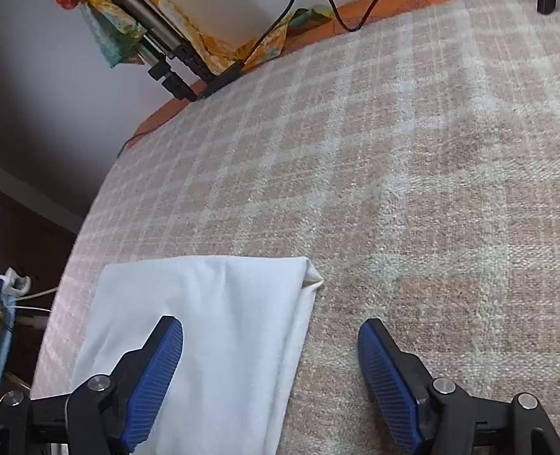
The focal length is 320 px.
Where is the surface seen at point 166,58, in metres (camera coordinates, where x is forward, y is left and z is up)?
(0.359, 0.150, 0.229)

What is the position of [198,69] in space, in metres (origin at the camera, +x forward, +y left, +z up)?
(0.356, 0.102, 0.202)

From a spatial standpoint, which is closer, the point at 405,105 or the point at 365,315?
the point at 365,315

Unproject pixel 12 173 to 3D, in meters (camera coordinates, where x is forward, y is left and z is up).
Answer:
(1.170, 1.383, 0.288)

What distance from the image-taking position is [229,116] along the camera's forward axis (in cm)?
29.2

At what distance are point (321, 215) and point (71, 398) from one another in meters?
0.136

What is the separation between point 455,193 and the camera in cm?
12.1

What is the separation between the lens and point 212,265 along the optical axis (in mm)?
163

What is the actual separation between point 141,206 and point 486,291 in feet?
1.070

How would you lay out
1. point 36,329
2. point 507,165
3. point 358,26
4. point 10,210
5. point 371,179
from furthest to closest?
point 10,210, point 36,329, point 358,26, point 371,179, point 507,165

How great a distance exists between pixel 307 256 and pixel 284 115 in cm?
12.6

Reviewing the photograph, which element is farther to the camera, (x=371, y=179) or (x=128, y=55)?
(x=128, y=55)

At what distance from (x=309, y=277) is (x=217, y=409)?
2.89 inches

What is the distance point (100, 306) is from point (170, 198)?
0.119m

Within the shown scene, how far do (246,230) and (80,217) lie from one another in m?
1.711

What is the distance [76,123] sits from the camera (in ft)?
2.106

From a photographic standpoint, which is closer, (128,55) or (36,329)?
(128,55)

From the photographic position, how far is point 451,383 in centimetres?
6.6

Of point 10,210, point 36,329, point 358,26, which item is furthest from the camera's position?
point 10,210

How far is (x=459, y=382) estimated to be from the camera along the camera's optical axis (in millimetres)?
86

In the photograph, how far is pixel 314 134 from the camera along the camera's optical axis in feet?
0.649

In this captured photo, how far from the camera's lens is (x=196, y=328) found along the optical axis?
14.8cm

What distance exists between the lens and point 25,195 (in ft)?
4.164
